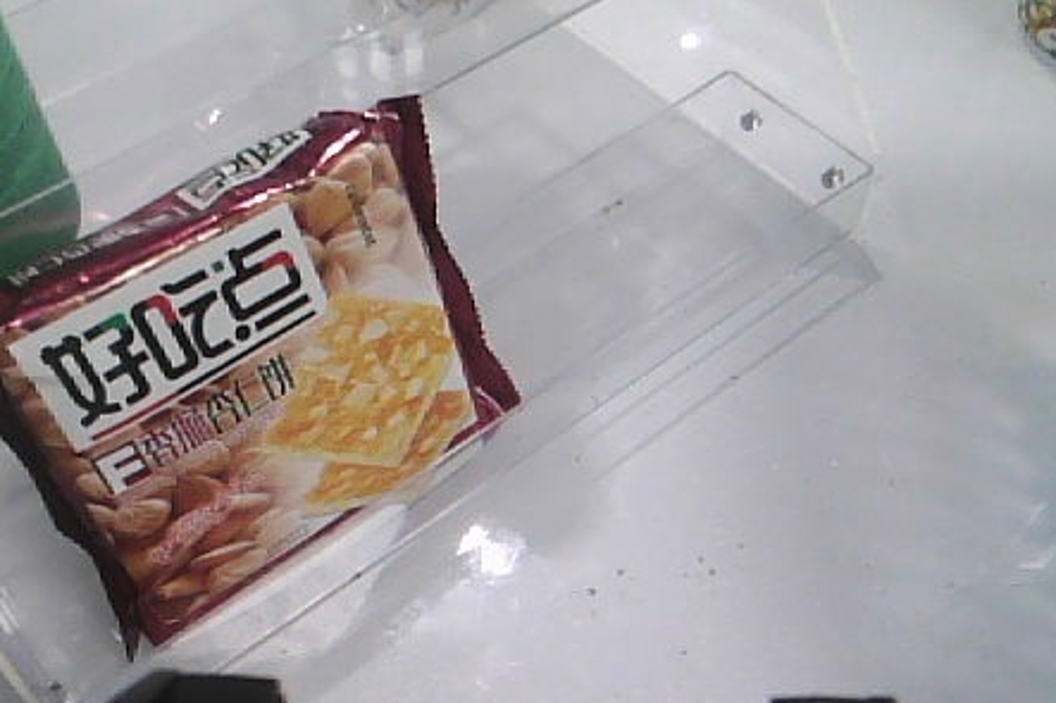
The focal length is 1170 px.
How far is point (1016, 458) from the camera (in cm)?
41.2
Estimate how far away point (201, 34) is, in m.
0.540
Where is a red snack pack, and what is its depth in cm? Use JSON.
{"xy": [251, 358], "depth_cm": 32.3}
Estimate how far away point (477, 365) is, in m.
0.389
